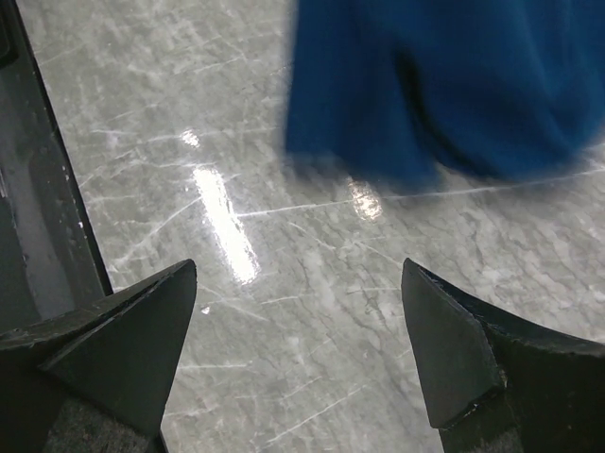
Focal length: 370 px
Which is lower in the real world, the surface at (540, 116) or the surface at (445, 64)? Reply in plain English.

The surface at (540, 116) is lower.

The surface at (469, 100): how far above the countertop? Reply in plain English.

Its height is 38 mm.

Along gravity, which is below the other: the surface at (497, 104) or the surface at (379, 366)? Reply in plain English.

It's the surface at (379, 366).

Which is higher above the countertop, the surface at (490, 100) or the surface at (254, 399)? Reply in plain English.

It's the surface at (490, 100).

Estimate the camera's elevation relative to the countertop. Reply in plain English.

The camera is at 307 mm.

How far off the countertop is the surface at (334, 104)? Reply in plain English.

Its height is 23 mm.

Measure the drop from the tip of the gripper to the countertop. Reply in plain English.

The drop is 159 mm.

